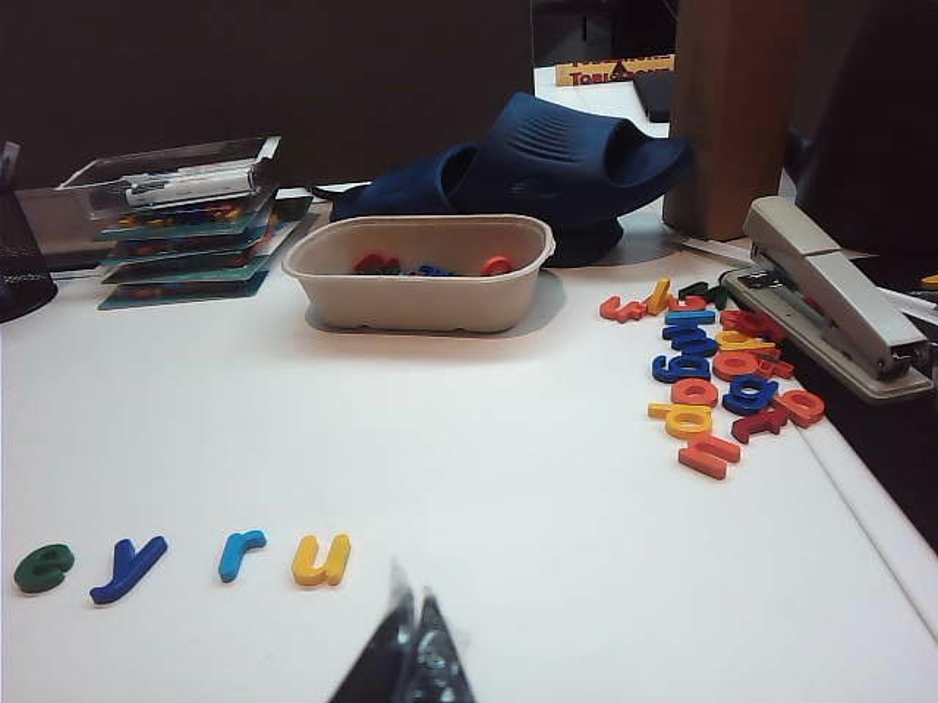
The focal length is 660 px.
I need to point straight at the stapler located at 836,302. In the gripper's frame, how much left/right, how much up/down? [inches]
Right 8.0 in, down 3.6 in.
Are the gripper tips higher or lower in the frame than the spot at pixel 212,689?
Higher.
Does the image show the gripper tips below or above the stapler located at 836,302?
Below.
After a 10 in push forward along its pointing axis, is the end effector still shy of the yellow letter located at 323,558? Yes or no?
No.
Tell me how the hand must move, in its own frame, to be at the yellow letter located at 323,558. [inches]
Left 2.5 in, down 6.1 in, forward 5.6 in.
